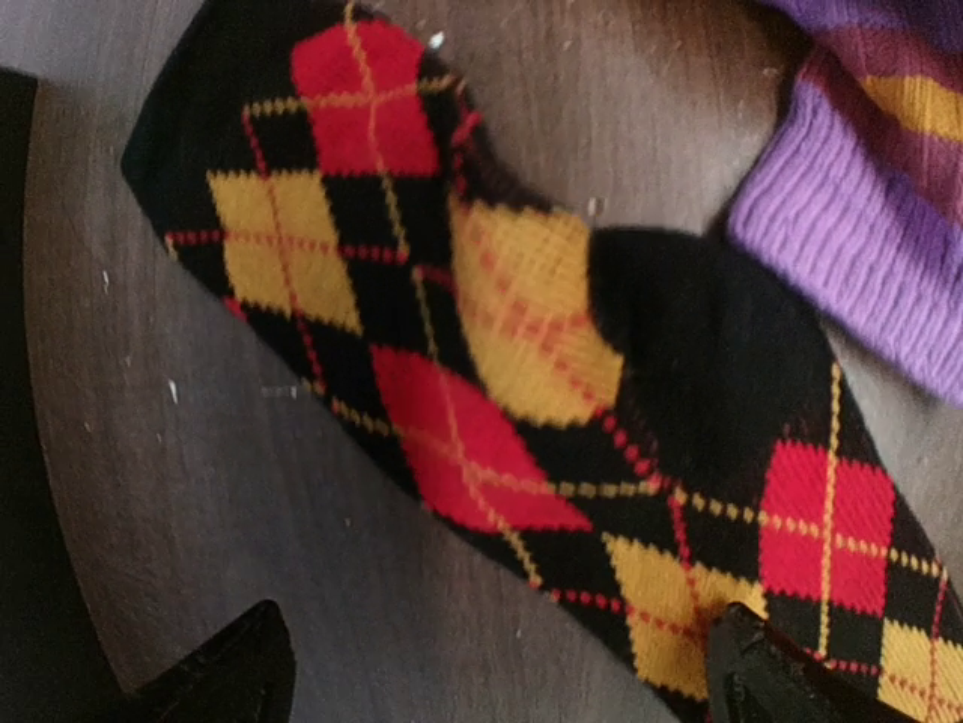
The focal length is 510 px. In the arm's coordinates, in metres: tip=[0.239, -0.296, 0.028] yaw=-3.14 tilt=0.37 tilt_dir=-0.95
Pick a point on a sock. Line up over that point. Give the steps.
Sock: at (683, 455)
Going straight down, the gripper lands at: (519, 589)
Gap right in the image ≈ 0.034 m
Gap up in the image ≈ 0.038 m
Image right, in the arm's axes = (cos(yaw), sin(yaw)) = (cos(-3.14), sin(-3.14)) = (-1.000, -0.002)
Image up, in the arm's axes = (-sin(yaw), cos(yaw)) = (0.002, -1.000)
Move = gap right × image right + gap up × image up = 0.034 × (-1.000, -0.002) + 0.038 × (0.002, -1.000) = (-0.034, -0.038) m
Target = tip + move = (0.239, -0.296) + (-0.034, -0.038) = (0.205, -0.334) m
Length of the move = √((-0.034)² + (-0.038)²) = 0.051 m
Lined up before moving (within 0.02 m)? 0.051 ≥ 0.02, so no
